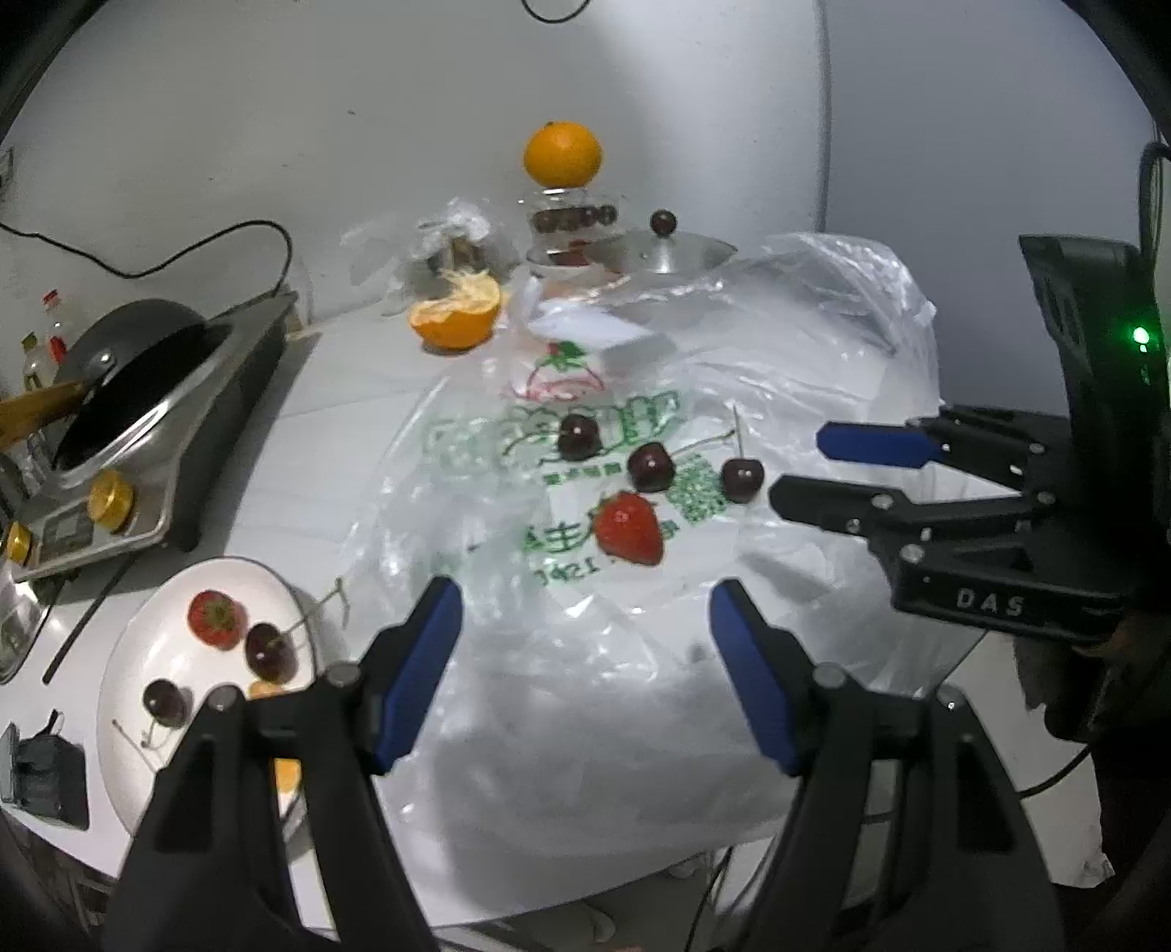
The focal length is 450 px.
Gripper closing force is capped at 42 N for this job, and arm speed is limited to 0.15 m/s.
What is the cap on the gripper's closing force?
42 N

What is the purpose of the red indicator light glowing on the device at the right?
The light is green, not red.

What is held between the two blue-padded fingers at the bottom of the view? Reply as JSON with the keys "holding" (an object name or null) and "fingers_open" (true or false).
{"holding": null, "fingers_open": true}

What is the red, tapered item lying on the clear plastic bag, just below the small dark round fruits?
It is a strawberry.

Compute the depth of the strawberry at (630, 528) in camera coordinates.
0.218 m

